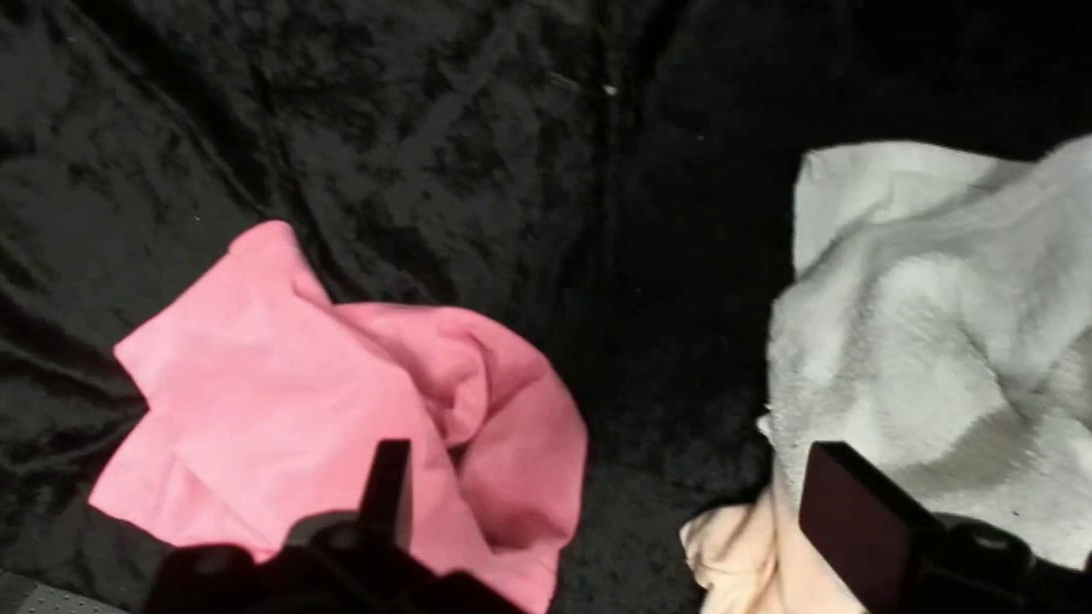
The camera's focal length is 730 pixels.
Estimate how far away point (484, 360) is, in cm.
35.1
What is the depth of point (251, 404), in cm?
35.3
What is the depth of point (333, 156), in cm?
35.0
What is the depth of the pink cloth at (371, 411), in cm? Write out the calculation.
Actual size: about 23.7 cm
Edges: (121, 362), (584, 454)
Apparent size = sqrt((584 - 121)^2 + (454 - 362)^2) = 472 px
Depth = focal length * actual size / apparent size = 730 * 23.7 / 472 = 36.7 cm
